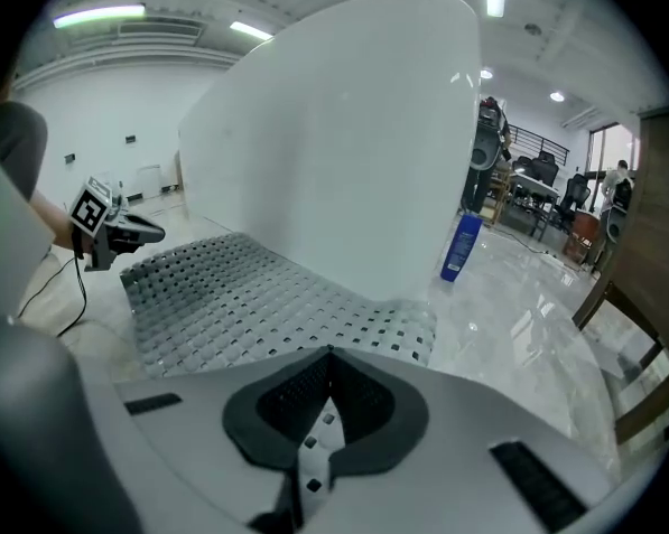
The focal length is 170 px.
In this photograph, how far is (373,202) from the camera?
0.261m

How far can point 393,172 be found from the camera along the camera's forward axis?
0.227 metres

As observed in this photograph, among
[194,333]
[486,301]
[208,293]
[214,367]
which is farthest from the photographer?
[486,301]

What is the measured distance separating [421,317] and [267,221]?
0.412 meters

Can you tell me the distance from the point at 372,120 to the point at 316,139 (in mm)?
107

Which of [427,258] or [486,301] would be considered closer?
[427,258]

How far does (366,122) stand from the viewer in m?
0.212

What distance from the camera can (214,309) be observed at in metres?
0.255

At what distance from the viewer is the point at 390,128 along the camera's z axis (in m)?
0.200

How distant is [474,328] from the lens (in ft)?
0.891

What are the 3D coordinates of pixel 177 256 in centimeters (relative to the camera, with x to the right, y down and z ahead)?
(-37.5, -2.4, 31.9)

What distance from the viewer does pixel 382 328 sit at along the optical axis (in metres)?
0.240

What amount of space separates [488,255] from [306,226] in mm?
806

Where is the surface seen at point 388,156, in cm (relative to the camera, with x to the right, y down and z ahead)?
(8.0, -16.6, 22.1)

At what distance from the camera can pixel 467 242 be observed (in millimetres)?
342

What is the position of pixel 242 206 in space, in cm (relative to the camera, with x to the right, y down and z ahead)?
(-28.2, -18.6, 46.6)

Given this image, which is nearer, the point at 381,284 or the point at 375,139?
the point at 375,139

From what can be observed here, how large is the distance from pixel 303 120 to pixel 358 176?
0.534 feet

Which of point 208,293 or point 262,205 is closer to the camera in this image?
point 208,293

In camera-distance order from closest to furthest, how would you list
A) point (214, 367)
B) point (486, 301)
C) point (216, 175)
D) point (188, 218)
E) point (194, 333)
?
point (214, 367)
point (194, 333)
point (486, 301)
point (216, 175)
point (188, 218)

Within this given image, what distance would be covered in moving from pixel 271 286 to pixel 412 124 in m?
0.368

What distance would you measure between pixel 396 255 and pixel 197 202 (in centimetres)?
98.1

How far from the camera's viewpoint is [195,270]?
31.7cm
